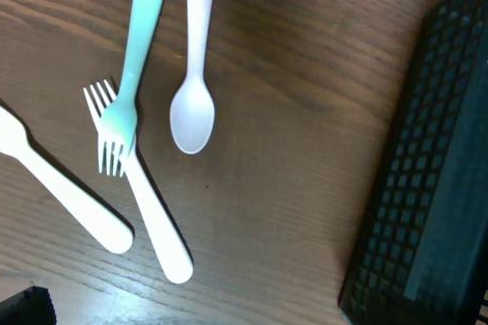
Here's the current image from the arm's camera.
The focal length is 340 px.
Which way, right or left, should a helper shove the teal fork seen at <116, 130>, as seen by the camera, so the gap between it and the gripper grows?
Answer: left
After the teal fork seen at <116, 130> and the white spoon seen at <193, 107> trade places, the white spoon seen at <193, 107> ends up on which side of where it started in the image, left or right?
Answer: left
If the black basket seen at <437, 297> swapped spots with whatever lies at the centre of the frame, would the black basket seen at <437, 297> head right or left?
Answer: left
